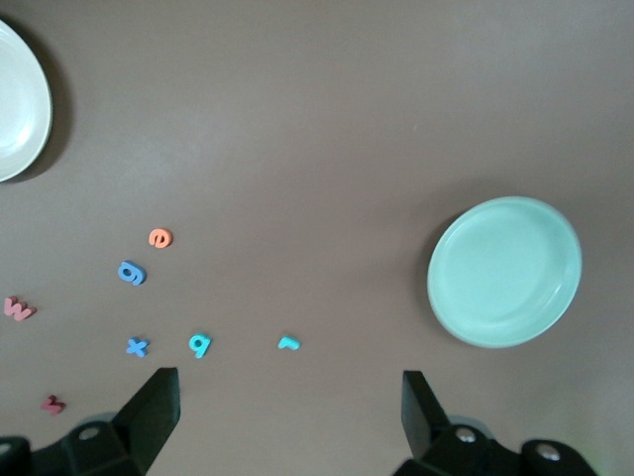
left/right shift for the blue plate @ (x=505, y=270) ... Right 26 cm.
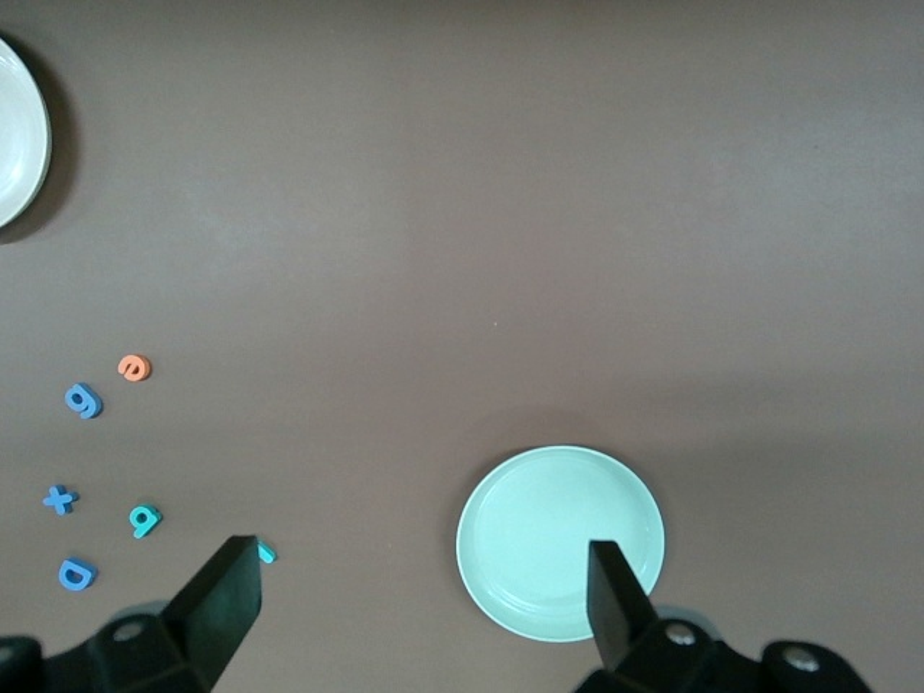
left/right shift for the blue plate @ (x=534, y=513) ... Right 8 cm.
